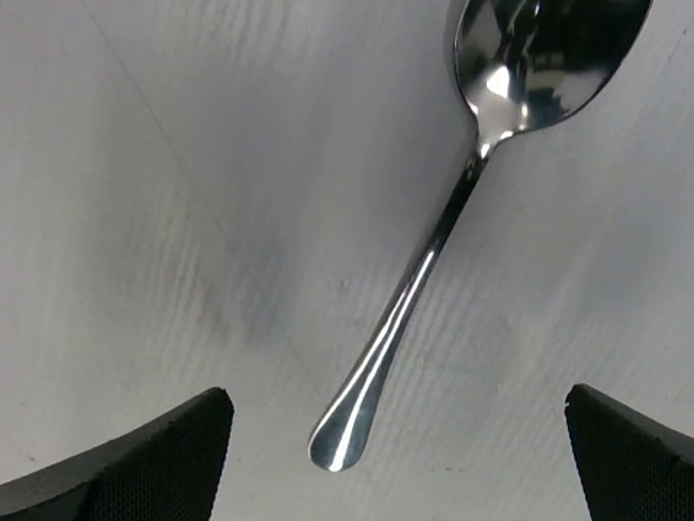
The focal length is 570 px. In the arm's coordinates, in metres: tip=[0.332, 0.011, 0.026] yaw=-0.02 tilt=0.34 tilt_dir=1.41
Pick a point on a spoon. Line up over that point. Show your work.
Spoon: at (546, 31)
Going straight down, the gripper lands at: (397, 348)
Error right in the image ≈ 0.031 m
Error up in the image ≈ 0.084 m
Image right, in the arm's axes = (cos(yaw), sin(yaw)) = (cos(-0.02), sin(-0.02)) = (1.000, -0.020)
Image up, in the arm's axes = (-sin(yaw), cos(yaw)) = (0.020, 1.000)
Move = error right × image right + error up × image up = 0.031 × (1.000, -0.020) + 0.084 × (0.020, 1.000) = (0.033, 0.083) m
Goal = tip + move = (0.332, 0.011) + (0.033, 0.083) = (0.365, 0.094) m
Length of the move = √(0.033² + 0.083²) = 0.089 m
Already lined up (within 0.02 m)? 0.089 ≥ 0.02, so no
